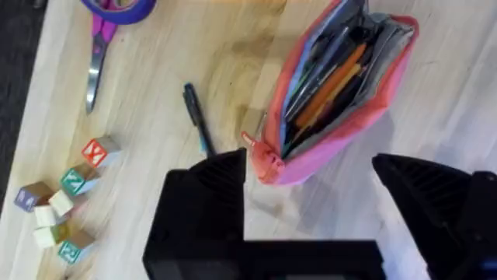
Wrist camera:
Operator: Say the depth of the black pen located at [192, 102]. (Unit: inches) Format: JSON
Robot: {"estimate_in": 14.5}
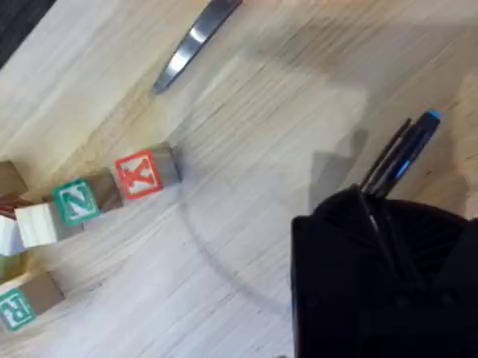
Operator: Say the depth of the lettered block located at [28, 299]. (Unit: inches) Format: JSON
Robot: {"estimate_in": 11.1}
